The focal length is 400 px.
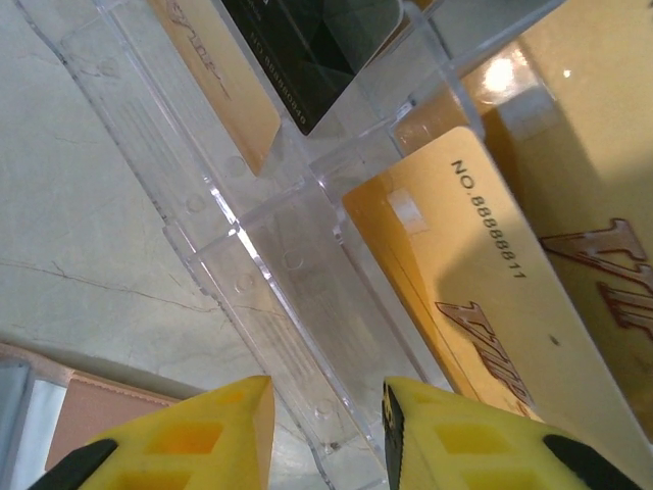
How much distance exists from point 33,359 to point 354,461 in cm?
14.0

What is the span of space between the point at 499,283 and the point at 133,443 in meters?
0.071

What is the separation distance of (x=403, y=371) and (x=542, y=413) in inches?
3.18

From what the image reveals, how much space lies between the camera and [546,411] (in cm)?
8.7

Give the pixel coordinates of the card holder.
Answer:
(94, 413)

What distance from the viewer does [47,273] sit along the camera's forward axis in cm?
16.0

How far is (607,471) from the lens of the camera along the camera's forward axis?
5.6 cm

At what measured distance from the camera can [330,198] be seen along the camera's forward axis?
16.0cm

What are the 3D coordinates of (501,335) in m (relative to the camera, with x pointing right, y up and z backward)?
(0.039, -0.019, -0.086)

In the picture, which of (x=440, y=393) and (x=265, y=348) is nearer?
(x=440, y=393)

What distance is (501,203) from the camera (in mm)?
67

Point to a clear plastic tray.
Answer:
(267, 276)

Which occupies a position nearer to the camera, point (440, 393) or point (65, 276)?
point (440, 393)

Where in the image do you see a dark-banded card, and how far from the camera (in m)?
[306,46], 0.083 m

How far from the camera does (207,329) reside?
16.4 centimetres

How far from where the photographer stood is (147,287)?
162 mm

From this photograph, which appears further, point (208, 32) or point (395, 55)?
point (395, 55)

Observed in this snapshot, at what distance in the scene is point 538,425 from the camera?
67 mm

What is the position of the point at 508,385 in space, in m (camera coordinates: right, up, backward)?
(0.044, -0.033, -0.095)

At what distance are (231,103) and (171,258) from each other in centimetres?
7.7
